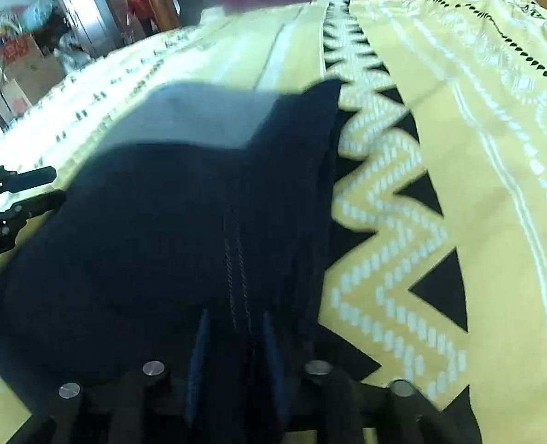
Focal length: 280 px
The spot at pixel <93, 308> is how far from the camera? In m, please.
From the lens, the spot at pixel <93, 308> is about 0.124 m away.
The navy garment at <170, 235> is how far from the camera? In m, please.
From the lens, the navy garment at <170, 235> is about 0.145 m away.
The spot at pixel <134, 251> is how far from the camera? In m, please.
From the lens, the spot at pixel <134, 251> is about 0.142 m away.
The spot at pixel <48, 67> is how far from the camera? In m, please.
From the lens, the spot at pixel <48, 67> is about 1.178 m away.
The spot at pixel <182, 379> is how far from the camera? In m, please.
From the lens, the spot at pixel <182, 379> is about 0.069 m away.
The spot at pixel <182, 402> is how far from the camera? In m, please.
From the lens, the spot at pixel <182, 402> is about 0.060 m away.
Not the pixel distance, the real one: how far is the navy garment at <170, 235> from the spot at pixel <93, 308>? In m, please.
The real-world distance between the navy garment at <170, 235> and the spot at pixel <93, 308> is approximately 0.060 m.
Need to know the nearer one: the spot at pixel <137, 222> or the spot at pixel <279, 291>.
The spot at pixel <137, 222> and the spot at pixel <279, 291> differ in depth, and the closer of them is the spot at pixel <279, 291>.
